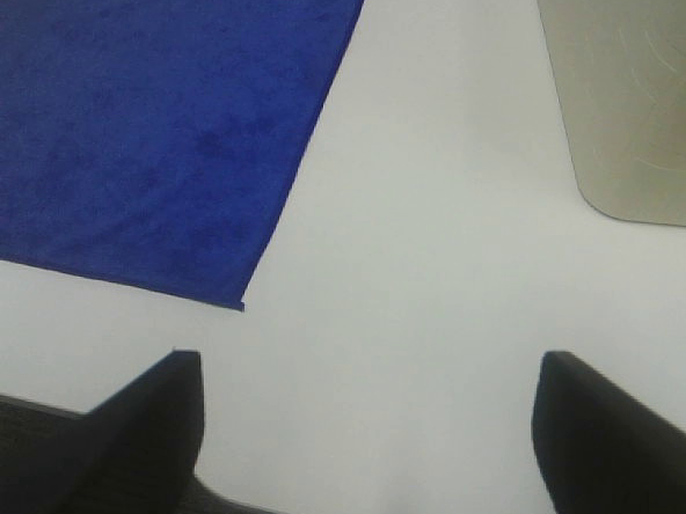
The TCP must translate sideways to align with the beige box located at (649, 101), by 157 millimetres to the right.
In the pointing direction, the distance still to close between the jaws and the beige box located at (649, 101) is 223 millimetres.
